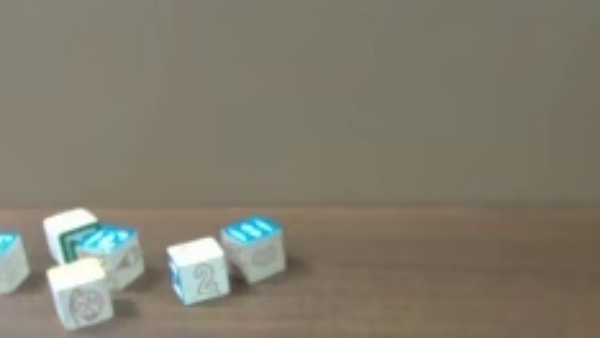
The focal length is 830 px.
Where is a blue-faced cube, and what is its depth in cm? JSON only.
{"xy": [108, 244], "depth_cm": 53.9}
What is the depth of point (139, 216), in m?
0.657
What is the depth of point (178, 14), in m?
0.598
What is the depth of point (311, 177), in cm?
64.3
